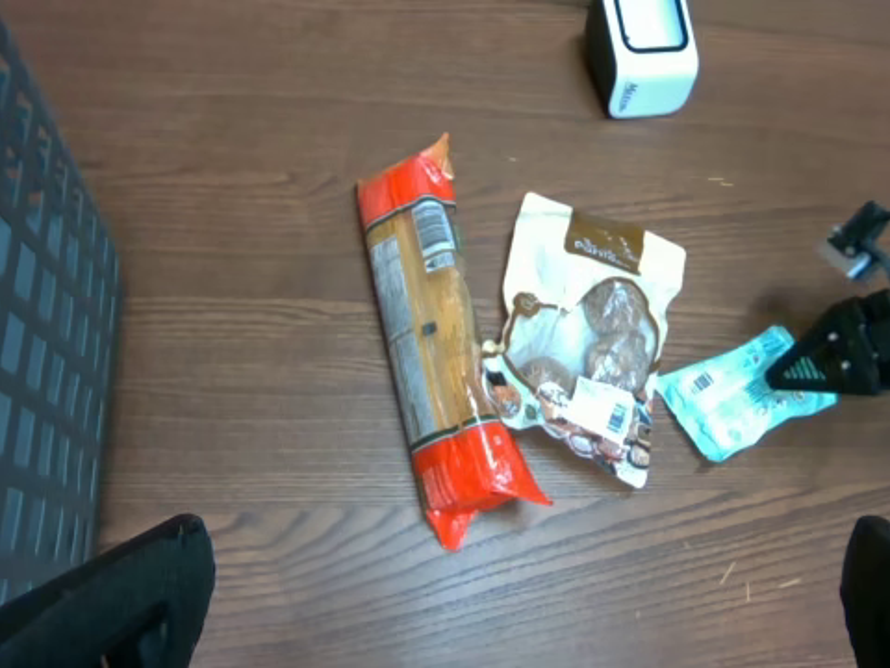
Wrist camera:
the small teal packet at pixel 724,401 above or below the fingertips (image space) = above
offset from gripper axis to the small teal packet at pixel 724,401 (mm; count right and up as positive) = (160, -179)
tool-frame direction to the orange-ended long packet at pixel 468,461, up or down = down
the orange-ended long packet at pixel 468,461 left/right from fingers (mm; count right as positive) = -32
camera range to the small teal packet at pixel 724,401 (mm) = 467
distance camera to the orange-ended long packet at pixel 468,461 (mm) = 390
